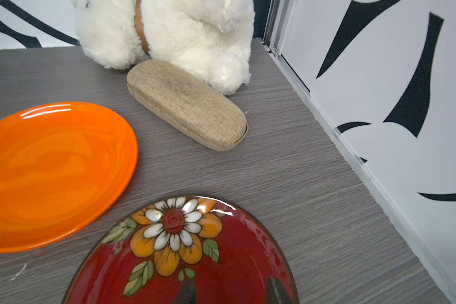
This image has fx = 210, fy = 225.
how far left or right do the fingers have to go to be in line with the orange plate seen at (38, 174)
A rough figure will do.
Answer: Probably 19 cm left.
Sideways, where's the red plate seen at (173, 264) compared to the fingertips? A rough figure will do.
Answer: Approximately 5 cm left.
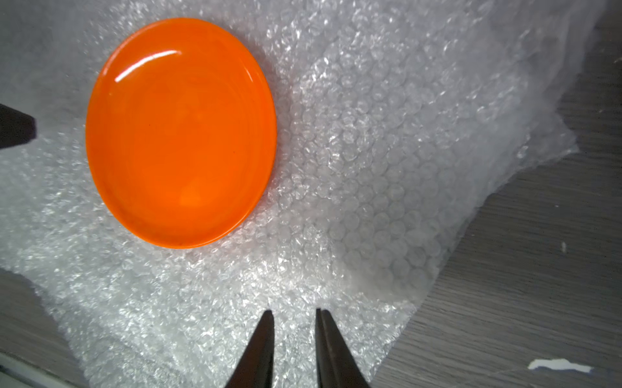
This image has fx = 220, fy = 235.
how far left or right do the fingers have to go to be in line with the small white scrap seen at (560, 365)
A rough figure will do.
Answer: Probably 16 cm right.
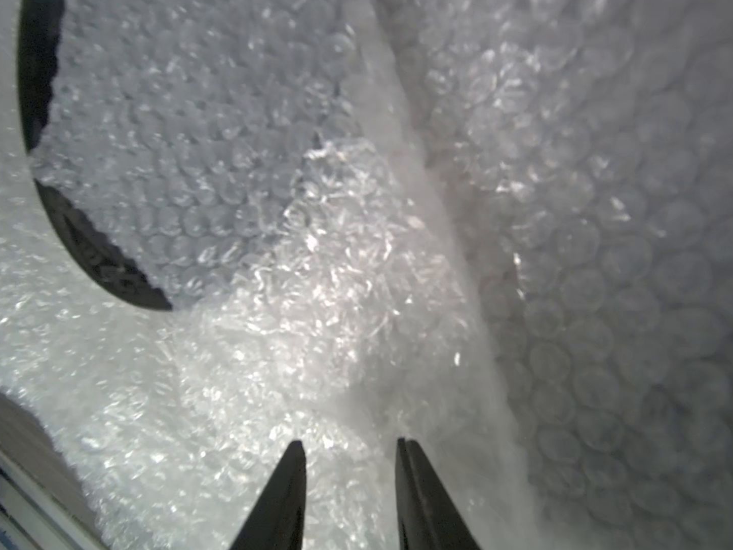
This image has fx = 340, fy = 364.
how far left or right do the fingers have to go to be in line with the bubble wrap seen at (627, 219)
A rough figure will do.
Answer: Probably 6 cm right.
